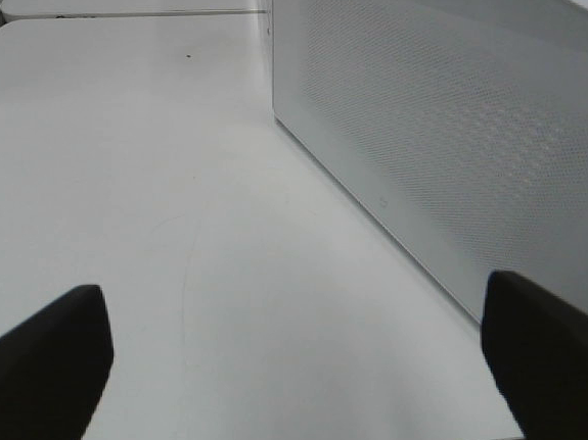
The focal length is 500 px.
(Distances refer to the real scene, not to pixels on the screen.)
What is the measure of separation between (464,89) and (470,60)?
1.9cm

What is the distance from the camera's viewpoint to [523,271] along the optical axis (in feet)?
1.078

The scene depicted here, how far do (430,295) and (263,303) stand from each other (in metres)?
0.138

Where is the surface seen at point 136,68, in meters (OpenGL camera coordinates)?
(-0.198, 0.191, -0.634)

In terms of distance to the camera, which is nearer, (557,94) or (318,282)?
(557,94)

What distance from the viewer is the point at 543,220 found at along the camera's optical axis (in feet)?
0.973

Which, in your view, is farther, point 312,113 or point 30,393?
point 312,113

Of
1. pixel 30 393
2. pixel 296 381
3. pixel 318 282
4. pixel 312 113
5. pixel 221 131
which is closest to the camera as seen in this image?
pixel 30 393

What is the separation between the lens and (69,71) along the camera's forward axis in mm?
627

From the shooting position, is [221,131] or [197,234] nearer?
[197,234]

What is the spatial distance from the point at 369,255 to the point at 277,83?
211 millimetres

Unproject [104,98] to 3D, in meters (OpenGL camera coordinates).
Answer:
(-0.221, 0.143, -0.592)

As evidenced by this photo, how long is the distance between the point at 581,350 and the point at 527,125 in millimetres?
222

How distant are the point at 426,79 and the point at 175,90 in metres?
0.364

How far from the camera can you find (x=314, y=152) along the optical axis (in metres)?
0.519

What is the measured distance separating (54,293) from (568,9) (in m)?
0.405

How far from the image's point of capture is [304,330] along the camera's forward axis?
40.1 cm

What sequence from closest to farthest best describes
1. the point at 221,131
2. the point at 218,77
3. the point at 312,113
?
the point at 312,113 → the point at 221,131 → the point at 218,77

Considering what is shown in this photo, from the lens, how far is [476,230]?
35.2 cm

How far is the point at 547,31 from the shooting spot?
24.5cm

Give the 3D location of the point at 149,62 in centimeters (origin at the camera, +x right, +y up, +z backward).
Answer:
(-18.4, 20.1, -64.3)

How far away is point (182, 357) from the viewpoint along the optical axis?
1.264 ft

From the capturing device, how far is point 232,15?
0.724 metres
